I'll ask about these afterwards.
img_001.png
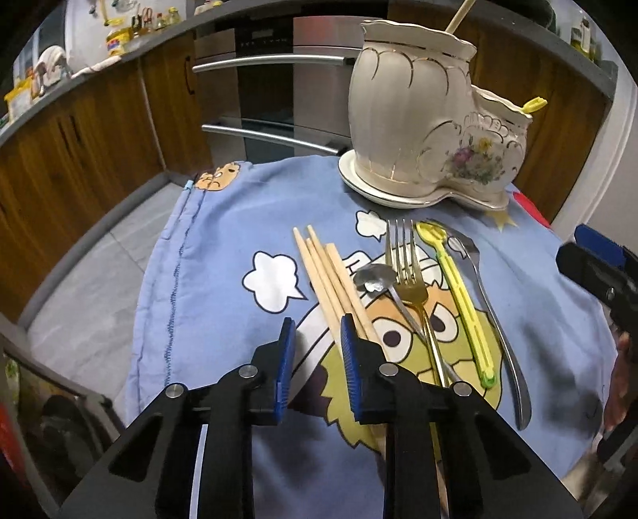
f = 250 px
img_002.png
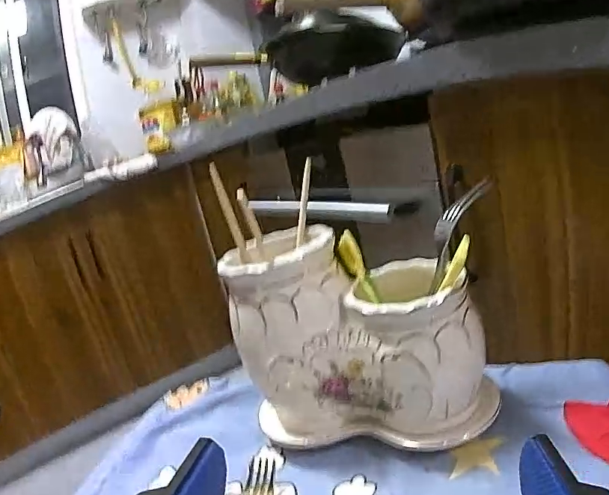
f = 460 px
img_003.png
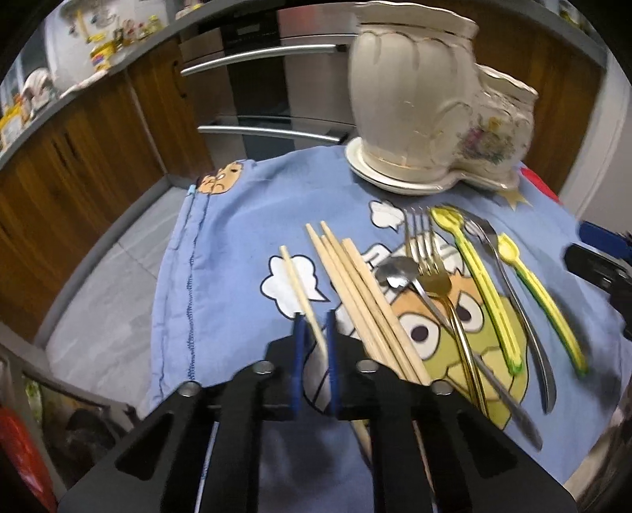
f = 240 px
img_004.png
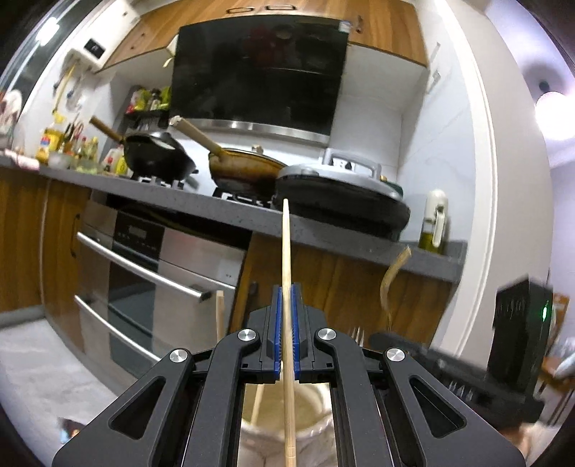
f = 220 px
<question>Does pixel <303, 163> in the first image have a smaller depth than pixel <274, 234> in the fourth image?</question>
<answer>Yep</answer>
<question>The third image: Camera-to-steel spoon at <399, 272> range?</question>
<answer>Approx. 0.144m</answer>
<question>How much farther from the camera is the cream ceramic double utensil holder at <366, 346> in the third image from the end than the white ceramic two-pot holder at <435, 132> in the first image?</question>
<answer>0.143m</answer>
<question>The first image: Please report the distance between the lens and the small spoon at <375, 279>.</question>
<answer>Approx. 0.155m</answer>
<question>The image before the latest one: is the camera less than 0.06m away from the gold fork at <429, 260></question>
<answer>Nope</answer>
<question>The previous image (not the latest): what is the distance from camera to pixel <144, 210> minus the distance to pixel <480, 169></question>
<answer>Approx. 0.861m</answer>
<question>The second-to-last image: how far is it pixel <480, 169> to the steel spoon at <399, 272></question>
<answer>Approx. 0.126m</answer>
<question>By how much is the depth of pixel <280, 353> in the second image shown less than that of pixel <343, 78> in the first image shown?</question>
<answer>0.104m</answer>
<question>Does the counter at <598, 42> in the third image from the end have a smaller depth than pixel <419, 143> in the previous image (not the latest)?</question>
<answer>Nope</answer>
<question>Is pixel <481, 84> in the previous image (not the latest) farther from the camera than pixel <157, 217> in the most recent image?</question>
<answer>Nope</answer>
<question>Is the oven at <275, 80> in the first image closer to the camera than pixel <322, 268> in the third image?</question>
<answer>Nope</answer>
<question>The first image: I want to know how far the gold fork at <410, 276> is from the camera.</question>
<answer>Approx. 0.158m</answer>
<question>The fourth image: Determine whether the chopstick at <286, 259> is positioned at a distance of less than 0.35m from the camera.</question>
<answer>Yep</answer>
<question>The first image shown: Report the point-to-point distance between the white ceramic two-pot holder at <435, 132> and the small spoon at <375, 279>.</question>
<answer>Approx. 0.105m</answer>
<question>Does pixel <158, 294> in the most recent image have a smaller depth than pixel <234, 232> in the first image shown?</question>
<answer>Nope</answer>
